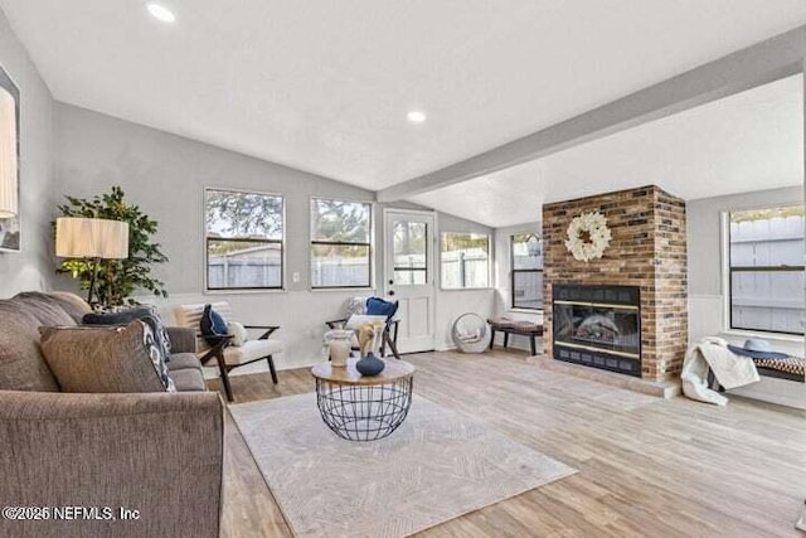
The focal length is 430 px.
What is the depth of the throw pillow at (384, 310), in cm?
512.7
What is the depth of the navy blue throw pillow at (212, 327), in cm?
382.4
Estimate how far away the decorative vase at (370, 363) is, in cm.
277.9
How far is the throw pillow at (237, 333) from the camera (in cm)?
403.9
